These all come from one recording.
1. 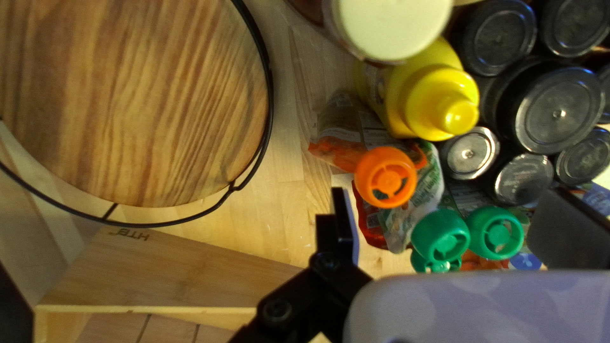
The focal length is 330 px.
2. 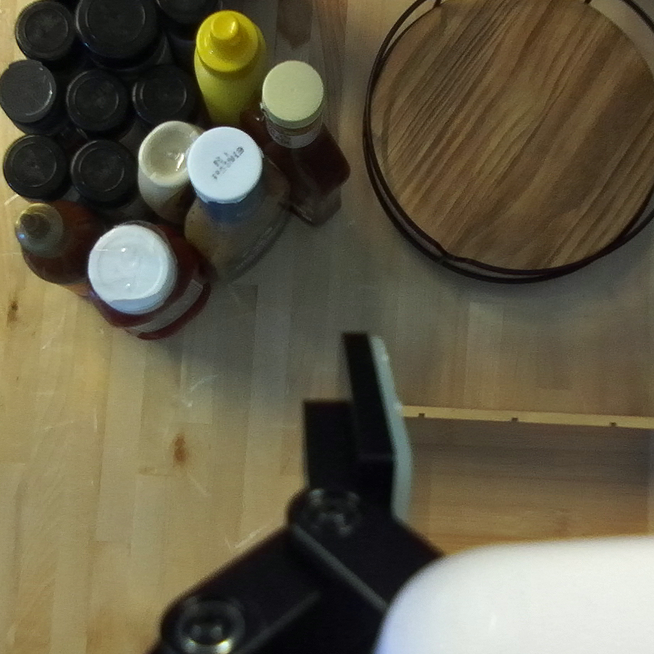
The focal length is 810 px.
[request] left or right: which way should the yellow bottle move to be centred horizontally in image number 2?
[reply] right
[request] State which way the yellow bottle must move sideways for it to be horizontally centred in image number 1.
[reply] left
